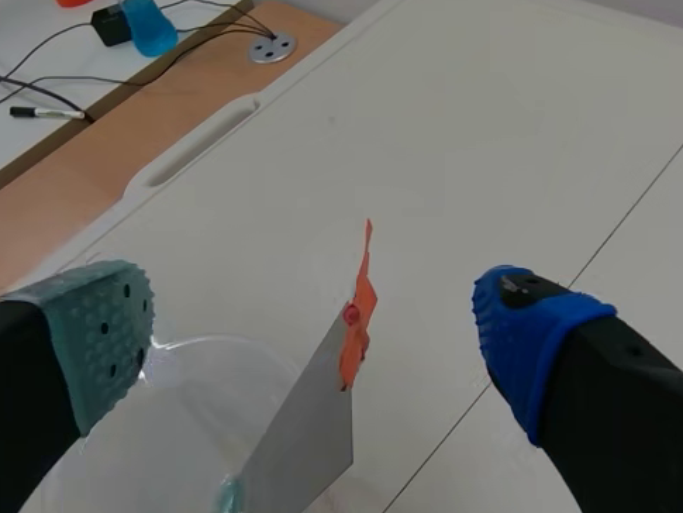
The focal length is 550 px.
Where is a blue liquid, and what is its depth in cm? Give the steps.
Pixel: (154, 35)
Edge pixels: (131, 33), (163, 16)
Span in the image = sqrt((163 - 131)^2 + (33 - 16)^2) = 36 px
True span ≈ 5.7 cm
Depth = focal length * true span / span in the image = 550 * 5.7 / 36 = 87.1 cm
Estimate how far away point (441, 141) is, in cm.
36.8
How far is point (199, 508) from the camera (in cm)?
26.0
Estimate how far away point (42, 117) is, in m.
0.815
